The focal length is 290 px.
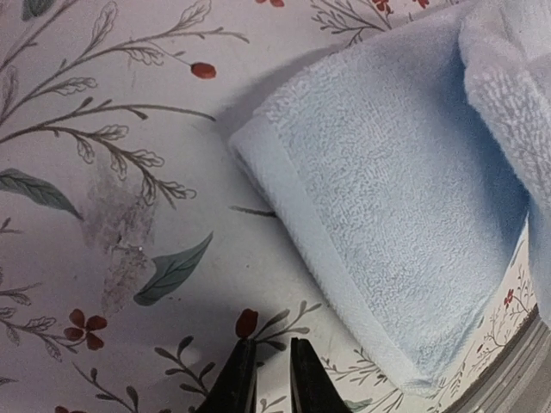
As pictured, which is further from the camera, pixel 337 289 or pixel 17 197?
pixel 337 289

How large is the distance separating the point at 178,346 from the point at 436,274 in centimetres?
11.3

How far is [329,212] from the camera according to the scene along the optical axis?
9.4cm

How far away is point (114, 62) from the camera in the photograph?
7.3cm

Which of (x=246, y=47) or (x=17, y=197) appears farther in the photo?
(x=246, y=47)

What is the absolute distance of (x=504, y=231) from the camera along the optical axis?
5.63 inches

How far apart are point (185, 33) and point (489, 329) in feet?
0.848

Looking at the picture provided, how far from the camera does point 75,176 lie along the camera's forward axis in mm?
72

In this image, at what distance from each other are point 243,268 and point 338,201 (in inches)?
1.49

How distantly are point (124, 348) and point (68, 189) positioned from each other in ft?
0.173

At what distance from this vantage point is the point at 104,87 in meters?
0.073

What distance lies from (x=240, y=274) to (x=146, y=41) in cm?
8.1

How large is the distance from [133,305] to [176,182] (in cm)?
4.0

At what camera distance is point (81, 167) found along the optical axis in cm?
7.3

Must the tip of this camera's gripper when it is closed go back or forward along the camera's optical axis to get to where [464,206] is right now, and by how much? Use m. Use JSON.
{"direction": "forward", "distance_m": 0.030}

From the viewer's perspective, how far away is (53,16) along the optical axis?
0.063 m

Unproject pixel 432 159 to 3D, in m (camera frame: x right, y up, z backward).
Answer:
(0.069, 0.018, -0.113)

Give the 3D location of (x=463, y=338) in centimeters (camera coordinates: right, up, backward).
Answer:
(10.9, -7.8, -13.1)

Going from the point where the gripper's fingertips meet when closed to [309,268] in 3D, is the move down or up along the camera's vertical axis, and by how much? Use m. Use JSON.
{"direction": "up", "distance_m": 0.029}

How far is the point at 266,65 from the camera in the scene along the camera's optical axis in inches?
3.59

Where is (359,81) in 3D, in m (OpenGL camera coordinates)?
(0.031, 0.043, -0.095)

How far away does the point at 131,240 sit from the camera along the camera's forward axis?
7.9 cm

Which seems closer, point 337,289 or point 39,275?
point 39,275

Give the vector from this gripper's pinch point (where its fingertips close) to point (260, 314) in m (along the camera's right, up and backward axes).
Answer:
(-0.005, 0.013, -0.002)

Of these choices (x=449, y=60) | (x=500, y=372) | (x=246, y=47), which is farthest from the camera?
(x=500, y=372)

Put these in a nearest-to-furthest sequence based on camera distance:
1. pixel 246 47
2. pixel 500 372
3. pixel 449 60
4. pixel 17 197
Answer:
1. pixel 17 197
2. pixel 246 47
3. pixel 449 60
4. pixel 500 372

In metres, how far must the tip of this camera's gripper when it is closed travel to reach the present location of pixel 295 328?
0.012
